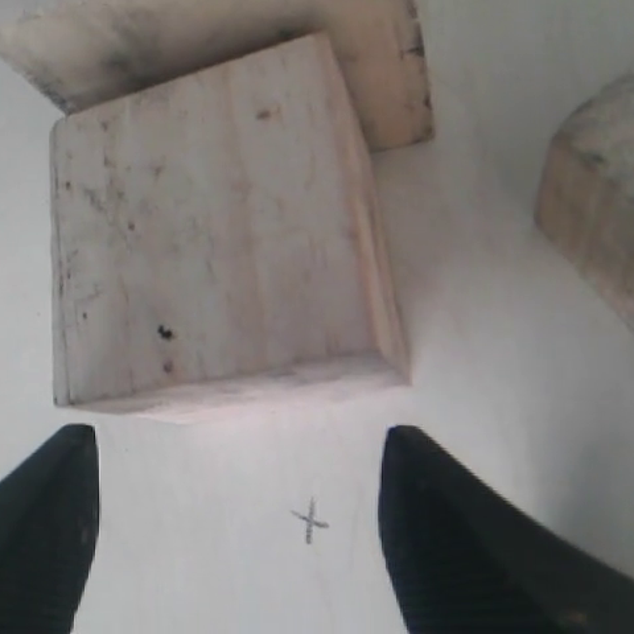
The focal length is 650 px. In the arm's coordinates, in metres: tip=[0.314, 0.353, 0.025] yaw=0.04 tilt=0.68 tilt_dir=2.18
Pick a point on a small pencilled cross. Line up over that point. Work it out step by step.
Small pencilled cross: pixel (308, 519)
Spot straight below the gripper: (302, 455)
Gap right in the image ≈ 0.001 m
Gap up in the image ≈ -0.015 m
Image right, in the arm's axes = (cos(yaw), sin(yaw)) = (cos(0.04), sin(0.04)) = (0.999, 0.040)
Image up, in the arm's axes = (-sin(yaw), cos(yaw)) = (-0.040, 0.999)
Move = gap right · image right + gap up · image up = 0.001 · (0.999, 0.040) + (-0.015) · (-0.040, 0.999) = (0.002, -0.015) m
Goal = tip + move = (0.314, 0.353) + (0.002, -0.015) = (0.316, 0.338) m
Distance to move = √(0.002² + (-0.015)²) = 0.015 m
Already lined up (within 0.02 m)? 0.015 < 0.02, so yes
